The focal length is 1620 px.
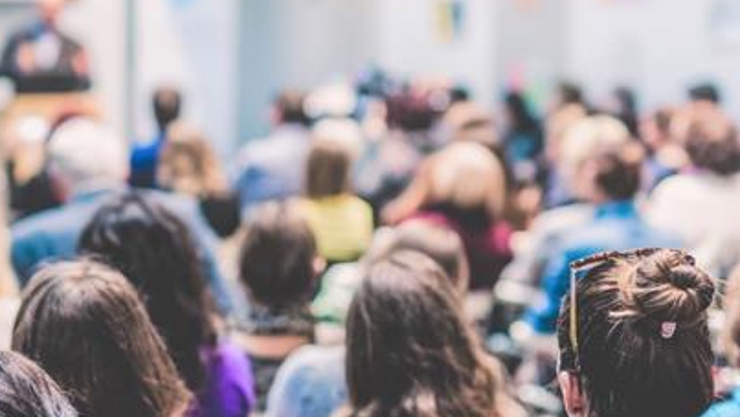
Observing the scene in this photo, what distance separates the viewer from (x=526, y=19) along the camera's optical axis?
37.7ft

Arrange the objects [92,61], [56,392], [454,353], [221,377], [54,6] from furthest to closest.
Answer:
1. [92,61]
2. [54,6]
3. [221,377]
4. [454,353]
5. [56,392]

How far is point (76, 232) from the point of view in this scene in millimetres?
4920

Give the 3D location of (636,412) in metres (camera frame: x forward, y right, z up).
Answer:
(1.89, 0.31, -0.24)

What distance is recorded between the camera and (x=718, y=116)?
571cm

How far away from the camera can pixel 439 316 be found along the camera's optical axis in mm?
2882

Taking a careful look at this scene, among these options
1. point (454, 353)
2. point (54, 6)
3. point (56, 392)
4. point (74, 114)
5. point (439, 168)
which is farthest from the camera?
point (54, 6)

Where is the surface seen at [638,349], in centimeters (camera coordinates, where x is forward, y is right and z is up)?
(188, 31, -16)

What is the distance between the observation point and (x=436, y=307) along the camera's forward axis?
2.88 metres

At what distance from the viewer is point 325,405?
11.2ft

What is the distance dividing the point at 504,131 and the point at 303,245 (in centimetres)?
653

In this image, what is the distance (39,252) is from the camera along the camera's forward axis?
4910mm

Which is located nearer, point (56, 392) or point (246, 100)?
point (56, 392)

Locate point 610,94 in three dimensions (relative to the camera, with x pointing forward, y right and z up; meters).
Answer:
(10.04, 1.48, 0.70)

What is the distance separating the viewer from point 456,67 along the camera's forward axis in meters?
12.2

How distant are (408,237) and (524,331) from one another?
153cm

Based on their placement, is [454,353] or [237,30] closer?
[454,353]

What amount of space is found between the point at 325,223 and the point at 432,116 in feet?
7.38

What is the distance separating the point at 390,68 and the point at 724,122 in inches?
286

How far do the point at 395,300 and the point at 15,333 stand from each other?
2.20ft

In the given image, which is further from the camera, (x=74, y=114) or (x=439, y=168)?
(x=74, y=114)

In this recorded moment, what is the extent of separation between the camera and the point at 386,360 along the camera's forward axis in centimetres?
285

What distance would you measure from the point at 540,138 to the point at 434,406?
7.15 m
